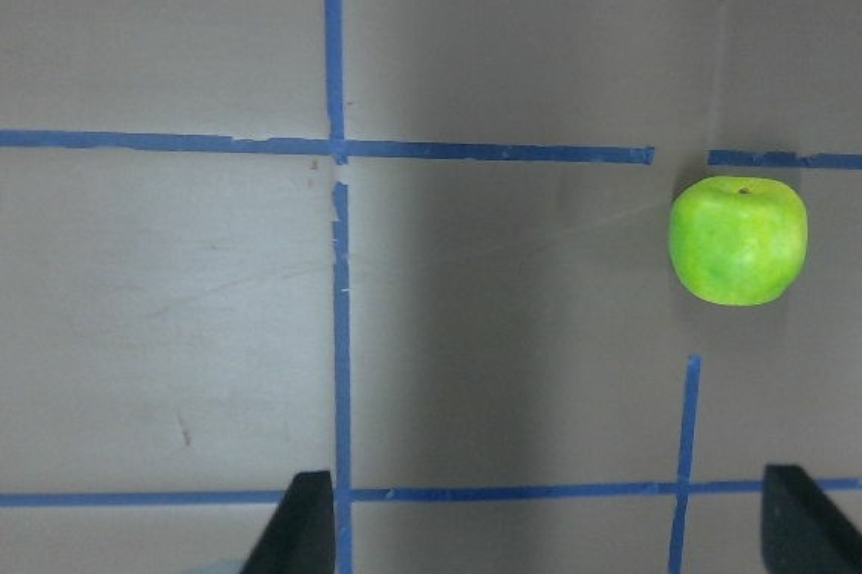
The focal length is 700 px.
Input: How far ahead of the fingertips, along the approach axis, is the green apple?
Output: Looks like 23.7 centimeters.
Input: left or right of the gripper, the green apple?
Output: The green apple? right.
